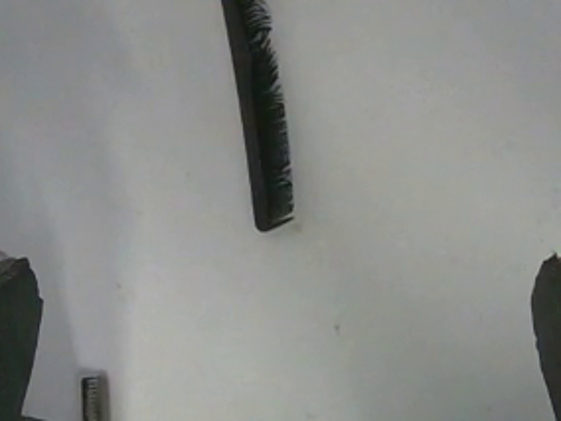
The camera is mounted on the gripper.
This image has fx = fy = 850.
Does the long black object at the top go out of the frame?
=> Yes, its upper end is cut off by the top edge of the photo.
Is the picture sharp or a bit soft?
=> The picture is a bit soft and grainy, with dull, greyish lighting.
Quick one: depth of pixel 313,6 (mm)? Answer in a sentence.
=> Looking through the camera, pixel 313,6 is about 410 mm away.
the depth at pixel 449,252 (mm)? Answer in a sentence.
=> From the lens, pixel 449,252 is about 367 mm away.
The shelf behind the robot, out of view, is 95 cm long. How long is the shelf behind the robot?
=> 95 cm
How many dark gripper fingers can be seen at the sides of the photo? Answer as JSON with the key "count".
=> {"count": 2}
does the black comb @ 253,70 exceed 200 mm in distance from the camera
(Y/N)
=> Y
